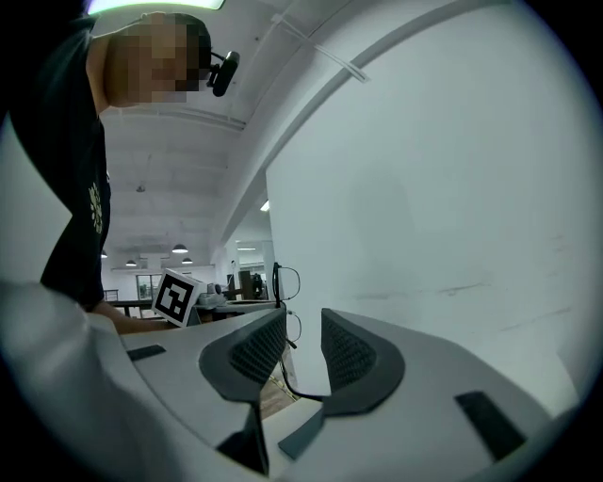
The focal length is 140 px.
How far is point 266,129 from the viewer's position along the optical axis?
4.095ft

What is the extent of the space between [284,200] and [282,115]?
82.8 cm

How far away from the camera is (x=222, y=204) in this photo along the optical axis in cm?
285.2

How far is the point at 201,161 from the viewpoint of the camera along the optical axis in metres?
2.433

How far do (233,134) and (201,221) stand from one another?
382.8 centimetres

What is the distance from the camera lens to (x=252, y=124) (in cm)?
156.5

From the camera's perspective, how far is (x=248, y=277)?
1992 mm

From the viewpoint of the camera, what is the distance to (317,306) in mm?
709

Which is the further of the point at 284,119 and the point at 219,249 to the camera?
the point at 219,249

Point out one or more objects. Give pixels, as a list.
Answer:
- lenses (282, 282)

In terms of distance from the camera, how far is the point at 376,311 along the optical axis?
47.1cm

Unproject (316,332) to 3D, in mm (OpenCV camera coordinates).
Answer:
(68, 528, 714)

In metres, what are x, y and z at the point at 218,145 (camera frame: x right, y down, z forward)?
(-1.653, -1.806, 2.206)

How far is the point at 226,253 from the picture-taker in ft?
13.415

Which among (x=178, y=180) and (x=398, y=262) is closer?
(x=398, y=262)

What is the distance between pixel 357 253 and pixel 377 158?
0.379m

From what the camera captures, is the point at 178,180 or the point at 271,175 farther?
the point at 178,180

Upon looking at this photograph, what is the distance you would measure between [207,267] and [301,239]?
6350 millimetres
